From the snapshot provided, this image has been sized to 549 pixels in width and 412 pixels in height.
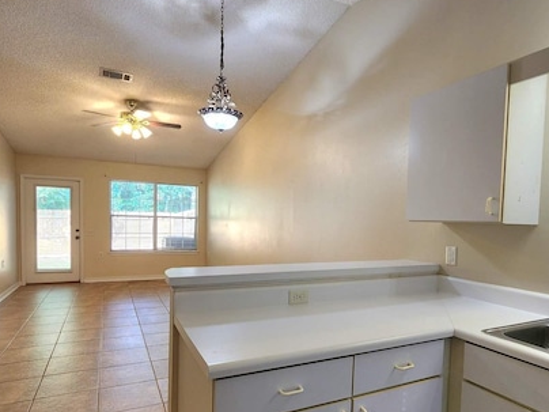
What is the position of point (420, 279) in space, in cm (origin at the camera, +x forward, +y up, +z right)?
(222, -47, 93)

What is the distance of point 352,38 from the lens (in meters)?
3.37

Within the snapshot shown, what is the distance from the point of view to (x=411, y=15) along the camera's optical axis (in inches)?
107

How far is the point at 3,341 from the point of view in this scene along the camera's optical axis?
3.62 meters

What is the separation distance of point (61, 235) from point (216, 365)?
7303 mm

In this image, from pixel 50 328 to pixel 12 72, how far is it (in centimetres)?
286

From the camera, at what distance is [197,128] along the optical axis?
6.13 metres

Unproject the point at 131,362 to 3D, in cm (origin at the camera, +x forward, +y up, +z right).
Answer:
(313, -139, -125)

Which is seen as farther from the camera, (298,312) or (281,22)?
(281,22)

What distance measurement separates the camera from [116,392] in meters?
2.58

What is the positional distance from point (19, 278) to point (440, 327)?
24.9 feet

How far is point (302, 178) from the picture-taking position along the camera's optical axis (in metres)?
4.09

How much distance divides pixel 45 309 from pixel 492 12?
19.0 feet

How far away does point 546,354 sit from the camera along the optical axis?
46.0 inches

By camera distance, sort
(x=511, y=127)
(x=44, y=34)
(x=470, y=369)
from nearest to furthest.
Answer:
(x=470, y=369) < (x=511, y=127) < (x=44, y=34)

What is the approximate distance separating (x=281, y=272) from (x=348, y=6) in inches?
108

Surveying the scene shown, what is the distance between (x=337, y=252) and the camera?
11.0 ft

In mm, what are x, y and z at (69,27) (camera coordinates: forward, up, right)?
(3640, 1621, -1882)

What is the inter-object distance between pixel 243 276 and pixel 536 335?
1371 mm

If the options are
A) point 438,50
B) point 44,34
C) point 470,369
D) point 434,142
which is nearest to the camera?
point 470,369

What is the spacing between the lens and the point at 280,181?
4610 mm

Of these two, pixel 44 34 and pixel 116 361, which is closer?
pixel 116 361

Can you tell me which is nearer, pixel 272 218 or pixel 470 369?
pixel 470 369
